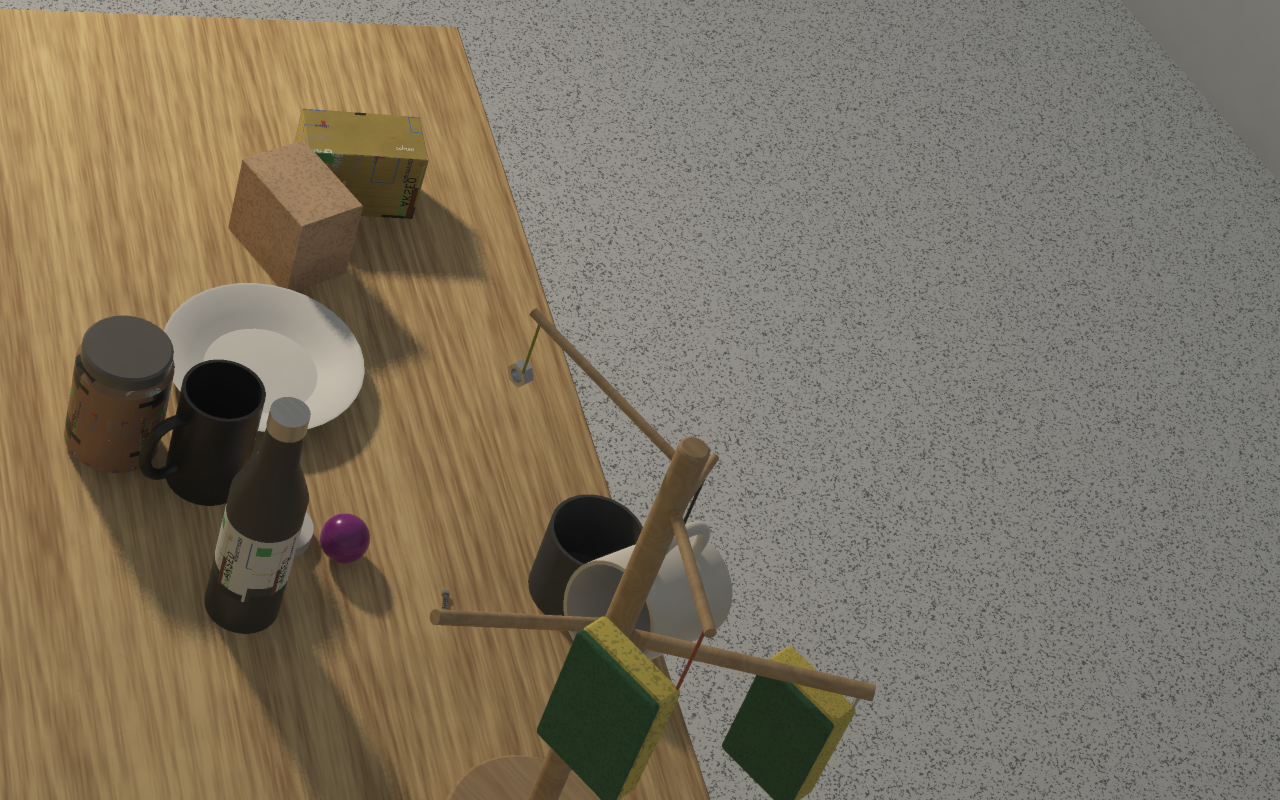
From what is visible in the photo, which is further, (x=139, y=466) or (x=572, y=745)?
(x=139, y=466)

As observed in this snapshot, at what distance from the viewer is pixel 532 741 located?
194.9 cm

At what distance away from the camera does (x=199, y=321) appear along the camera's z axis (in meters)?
2.139

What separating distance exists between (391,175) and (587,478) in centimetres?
35.1

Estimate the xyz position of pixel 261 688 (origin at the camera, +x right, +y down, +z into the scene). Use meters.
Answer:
(-0.295, 0.225, 1.913)

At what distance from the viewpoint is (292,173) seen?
2.190 meters

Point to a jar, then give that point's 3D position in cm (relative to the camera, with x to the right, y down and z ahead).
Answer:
(118, 392), at (-41.3, -0.6, 194.5)

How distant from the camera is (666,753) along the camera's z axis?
1976mm

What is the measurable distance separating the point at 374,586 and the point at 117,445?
237mm

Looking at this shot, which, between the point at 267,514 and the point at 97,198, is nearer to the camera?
the point at 267,514

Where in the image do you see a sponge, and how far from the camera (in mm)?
[787,732], 1734 mm

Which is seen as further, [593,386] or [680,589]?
[593,386]

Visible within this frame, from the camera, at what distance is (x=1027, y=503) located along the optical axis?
3.635 metres

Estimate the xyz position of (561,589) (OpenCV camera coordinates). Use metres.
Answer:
(-0.064, 0.155, 2.011)

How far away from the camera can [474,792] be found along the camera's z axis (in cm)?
188.4

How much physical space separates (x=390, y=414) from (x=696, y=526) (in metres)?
0.477

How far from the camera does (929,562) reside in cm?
349.8

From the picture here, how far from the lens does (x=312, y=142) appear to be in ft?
7.350

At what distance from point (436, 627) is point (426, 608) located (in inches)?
0.79
